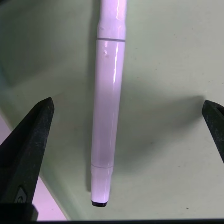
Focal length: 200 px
### Distance of the marker at [106, 108] from the lens?
A) 7.0 cm
B) 12.2 cm
C) 21.4 cm
B)

### How far is point [188, 195] from where the picture was taken?
A) 22.2 cm
B) 7.1 cm
C) 15.2 cm
D) 10.4 cm
C)

### Say how far point [188, 195] is from the marker at [106, 108].
A) 17.4 cm
B) 9.5 cm
B)

